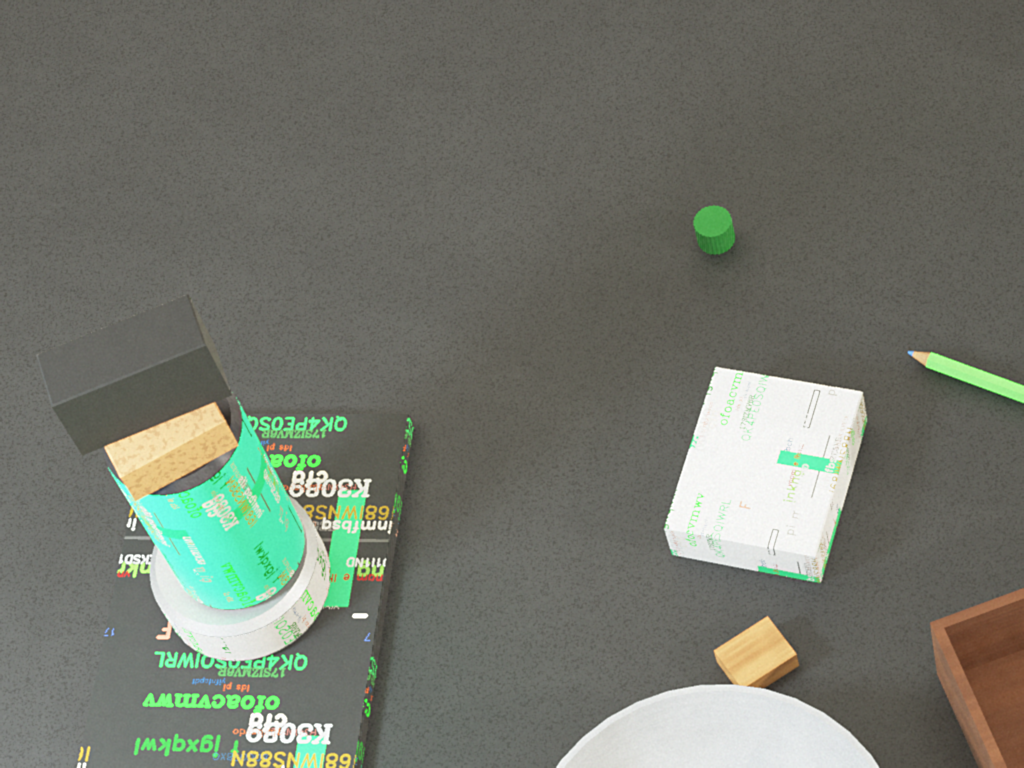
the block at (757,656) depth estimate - 1.33 meters
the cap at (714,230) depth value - 1.46 meters
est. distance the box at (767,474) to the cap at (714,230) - 0.16 meters
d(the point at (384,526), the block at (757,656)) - 0.21 meters
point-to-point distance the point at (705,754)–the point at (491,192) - 0.36 meters
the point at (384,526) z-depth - 1.41 meters
